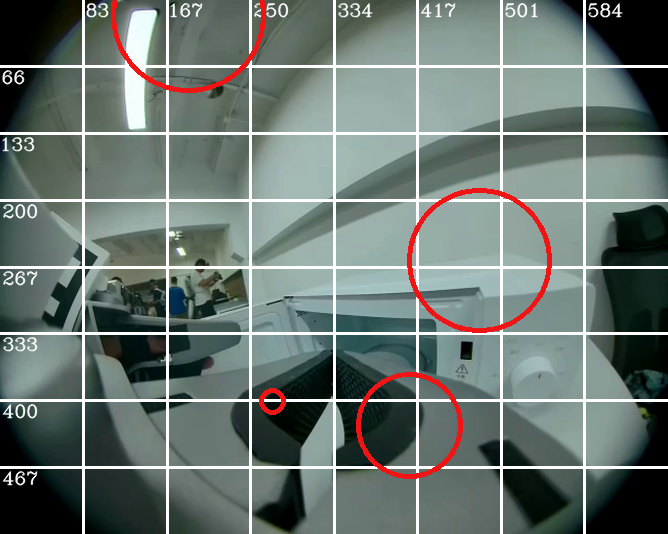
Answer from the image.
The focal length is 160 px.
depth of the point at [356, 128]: 28.5 inches
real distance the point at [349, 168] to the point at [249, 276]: 89.9 inches
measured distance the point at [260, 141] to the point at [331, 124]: 52.5 inches
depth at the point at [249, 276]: 95.0 inches
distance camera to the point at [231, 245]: 92.0 inches
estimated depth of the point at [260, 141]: 61.1 inches
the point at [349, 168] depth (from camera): 32.2 inches
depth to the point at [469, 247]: 24.4 inches
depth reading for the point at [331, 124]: 32.8 inches
